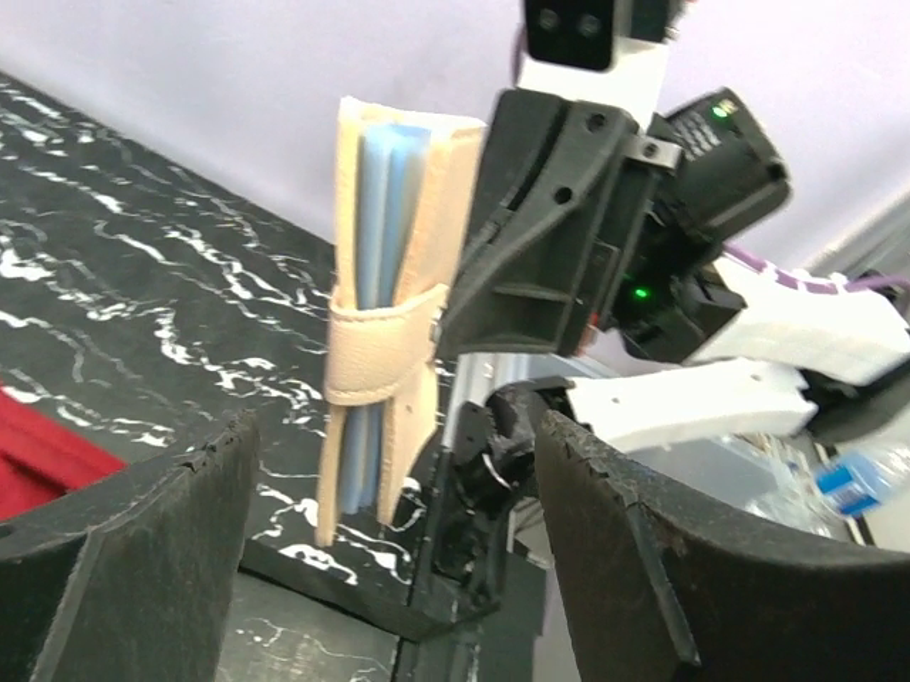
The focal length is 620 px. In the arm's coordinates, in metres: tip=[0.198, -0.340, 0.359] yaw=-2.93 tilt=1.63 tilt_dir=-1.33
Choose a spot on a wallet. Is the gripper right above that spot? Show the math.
Wallet: at (390, 286)
Spot straight below the gripper: (388, 426)
Error right in the image ~ -0.015 m
Error up in the image ~ 0.013 m
Image right, in the arm's axes = (cos(yaw), sin(yaw)) = (cos(-2.93), sin(-2.93)) = (-0.978, -0.210)
Image up, in the arm's axes = (-sin(yaw), cos(yaw)) = (0.210, -0.978)
Move = error right * image right + error up * image up = -0.015 * (-0.978, -0.210) + 0.013 * (0.210, -0.978) = (0.017, -0.010) m
Goal = tip + move = (0.198, -0.340) + (0.017, -0.010) = (0.215, -0.350) m
Distance to move = sqrt(0.017**2 + (-0.010)**2) = 0.01972 m
Lined up (within 0.02 m)? 0.01972 < 0.02, so yes
